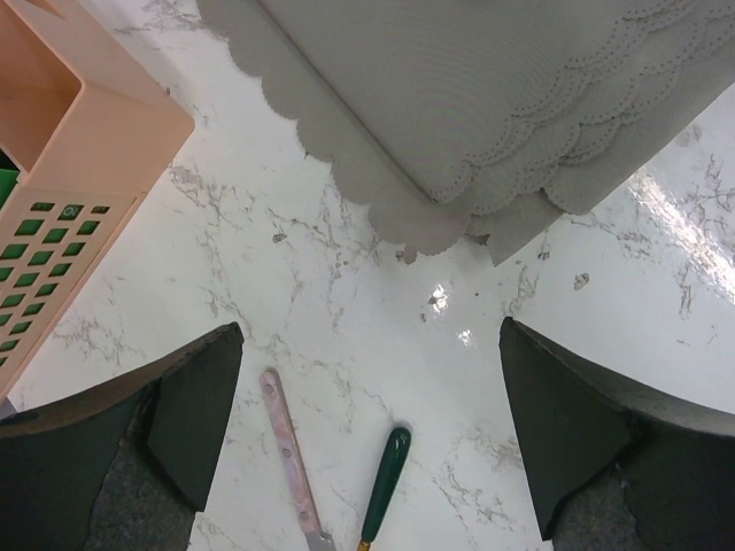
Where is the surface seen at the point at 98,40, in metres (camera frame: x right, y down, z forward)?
(-0.179, -0.154, 0.290)

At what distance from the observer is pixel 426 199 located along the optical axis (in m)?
0.264

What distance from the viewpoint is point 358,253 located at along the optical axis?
289 millimetres

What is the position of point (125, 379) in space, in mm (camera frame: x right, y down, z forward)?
(-53, 22, 96)

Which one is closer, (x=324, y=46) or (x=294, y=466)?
(x=324, y=46)

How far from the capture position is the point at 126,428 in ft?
0.263

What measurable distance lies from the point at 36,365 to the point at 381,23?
1.248ft

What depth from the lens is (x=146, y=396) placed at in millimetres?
88

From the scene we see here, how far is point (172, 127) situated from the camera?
0.296 metres

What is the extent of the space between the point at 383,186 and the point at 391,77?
6.3 cm

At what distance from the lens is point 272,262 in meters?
0.306

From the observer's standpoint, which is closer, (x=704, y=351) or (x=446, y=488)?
(x=704, y=351)

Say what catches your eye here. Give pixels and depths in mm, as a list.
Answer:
- green-handled utensil [386,471]: 287 mm

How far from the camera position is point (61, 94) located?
310 mm

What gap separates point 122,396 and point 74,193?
24.6 centimetres

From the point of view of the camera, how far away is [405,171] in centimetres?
26.2

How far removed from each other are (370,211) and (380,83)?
0.075m

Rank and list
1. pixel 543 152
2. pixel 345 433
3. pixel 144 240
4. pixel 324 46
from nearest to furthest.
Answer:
pixel 543 152 → pixel 324 46 → pixel 345 433 → pixel 144 240
